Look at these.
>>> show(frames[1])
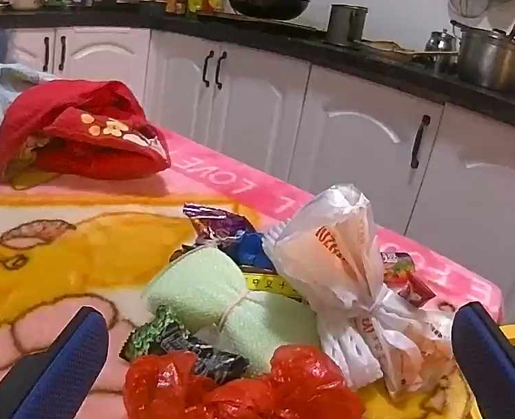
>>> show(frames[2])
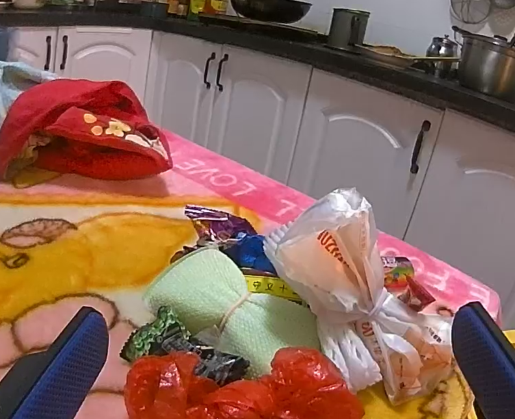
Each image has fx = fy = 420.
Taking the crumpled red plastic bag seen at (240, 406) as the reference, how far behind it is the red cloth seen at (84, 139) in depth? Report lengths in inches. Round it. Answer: Roughly 10 inches farther from the camera.
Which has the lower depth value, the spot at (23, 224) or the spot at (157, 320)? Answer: That's the spot at (157, 320).
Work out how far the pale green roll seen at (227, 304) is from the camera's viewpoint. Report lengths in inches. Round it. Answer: Its depth is about 11 inches.
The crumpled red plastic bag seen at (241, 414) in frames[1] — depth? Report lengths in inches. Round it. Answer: That's 8 inches.
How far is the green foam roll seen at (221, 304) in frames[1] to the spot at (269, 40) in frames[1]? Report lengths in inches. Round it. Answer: 41 inches
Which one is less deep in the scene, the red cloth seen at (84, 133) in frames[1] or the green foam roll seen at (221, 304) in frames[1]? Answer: Closer: the green foam roll
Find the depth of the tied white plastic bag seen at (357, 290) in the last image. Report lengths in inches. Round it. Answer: Approximately 11 inches.
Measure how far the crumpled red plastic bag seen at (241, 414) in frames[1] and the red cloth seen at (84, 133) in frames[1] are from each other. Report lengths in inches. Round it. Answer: Estimated: 15 inches.
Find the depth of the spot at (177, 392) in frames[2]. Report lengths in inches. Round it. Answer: Around 8 inches.
